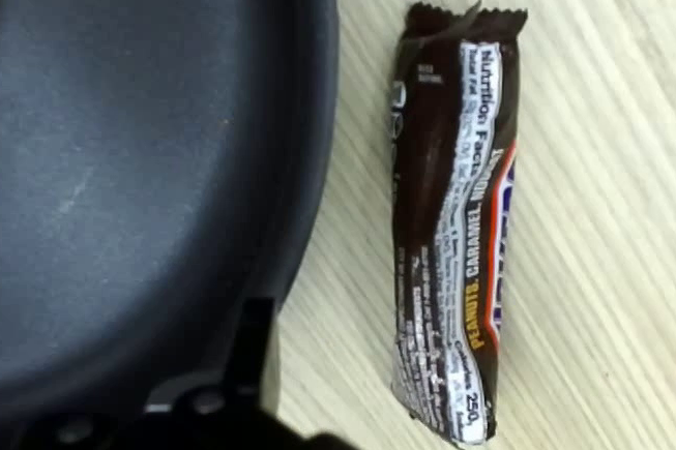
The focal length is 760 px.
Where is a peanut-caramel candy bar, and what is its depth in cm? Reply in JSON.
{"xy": [453, 217], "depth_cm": 20.5}
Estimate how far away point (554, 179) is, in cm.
22.3
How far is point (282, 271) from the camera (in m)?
0.170
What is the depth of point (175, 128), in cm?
21.8
